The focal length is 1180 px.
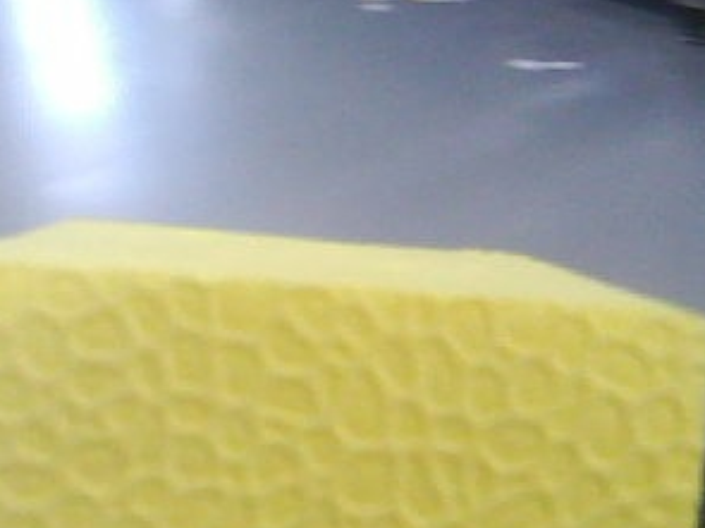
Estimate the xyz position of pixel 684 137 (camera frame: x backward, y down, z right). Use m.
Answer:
(-2.507, -0.267, 0.691)

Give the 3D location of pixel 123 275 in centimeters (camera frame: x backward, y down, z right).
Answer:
(-7.6, 0.1, -1.5)

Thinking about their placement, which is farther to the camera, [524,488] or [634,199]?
[634,199]

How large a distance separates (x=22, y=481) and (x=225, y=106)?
106.20 inches

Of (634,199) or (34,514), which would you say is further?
(634,199)

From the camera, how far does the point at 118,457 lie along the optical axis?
77 millimetres

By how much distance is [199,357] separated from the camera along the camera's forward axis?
0.252 feet

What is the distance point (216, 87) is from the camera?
2.83m

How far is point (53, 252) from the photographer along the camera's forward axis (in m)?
0.08

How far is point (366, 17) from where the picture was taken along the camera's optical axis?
3206 mm

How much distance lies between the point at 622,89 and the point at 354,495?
2754 mm

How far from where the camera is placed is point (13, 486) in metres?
0.08

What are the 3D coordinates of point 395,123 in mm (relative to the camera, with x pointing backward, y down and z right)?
(-2618, -315, 95)

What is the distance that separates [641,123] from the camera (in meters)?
2.58

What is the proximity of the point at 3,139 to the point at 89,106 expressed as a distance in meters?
0.23

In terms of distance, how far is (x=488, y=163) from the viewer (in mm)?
2436

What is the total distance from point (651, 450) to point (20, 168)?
2.52 m

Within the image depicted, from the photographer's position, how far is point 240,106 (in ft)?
8.96

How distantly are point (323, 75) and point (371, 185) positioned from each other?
1.992 feet
